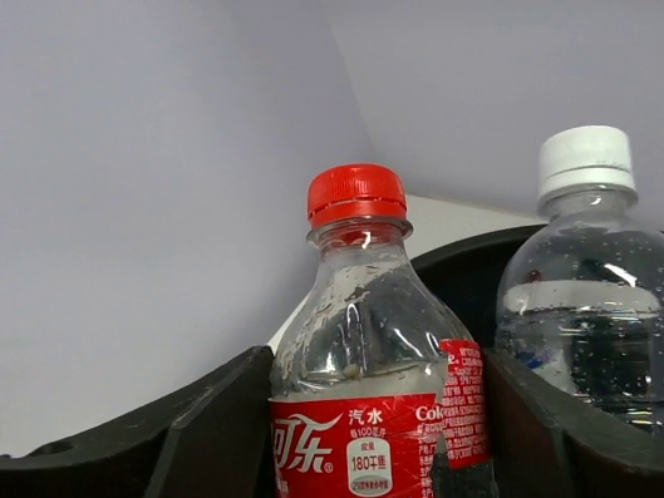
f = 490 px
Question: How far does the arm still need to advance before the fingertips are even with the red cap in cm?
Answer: Still 2.8 cm.

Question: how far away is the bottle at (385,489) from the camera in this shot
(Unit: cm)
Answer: The camera is 10.8 cm from the bottle at (385,489).

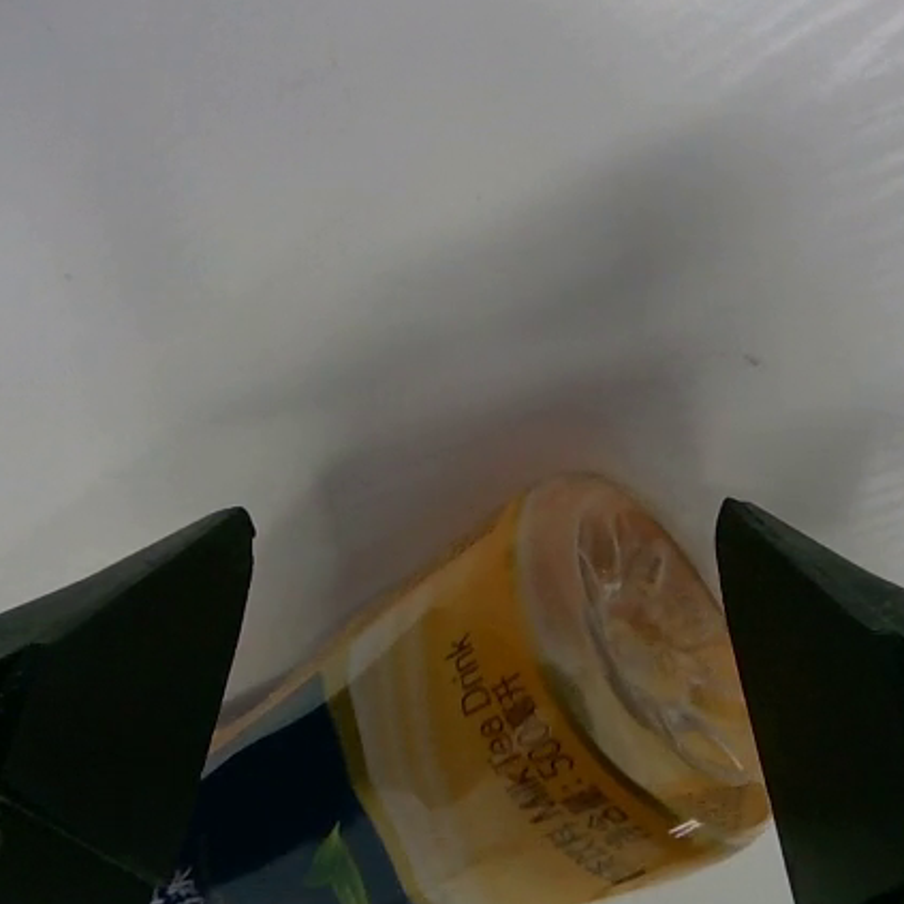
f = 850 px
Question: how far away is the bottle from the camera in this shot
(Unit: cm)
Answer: The camera is 11.5 cm from the bottle.

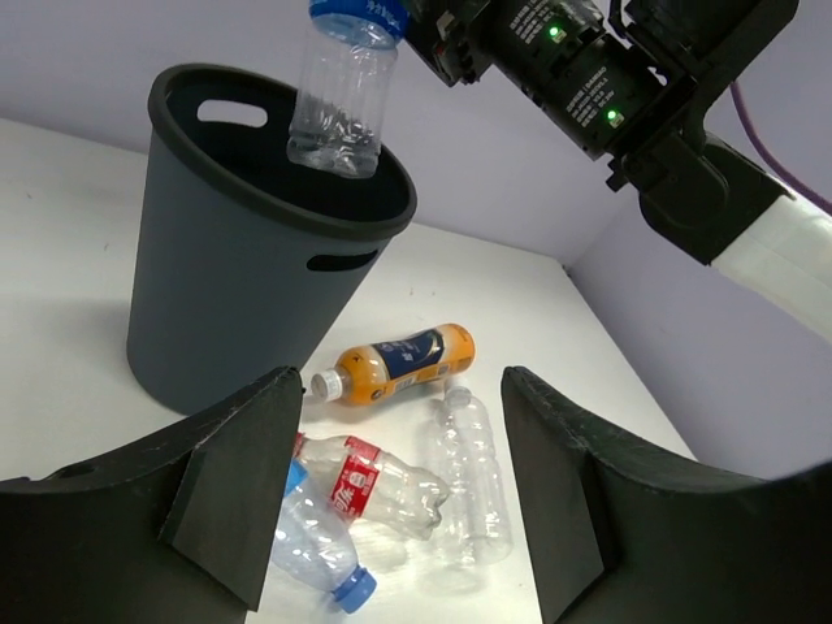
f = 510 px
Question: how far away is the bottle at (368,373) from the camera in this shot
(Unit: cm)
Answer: The camera is 51.0 cm from the bottle at (368,373).

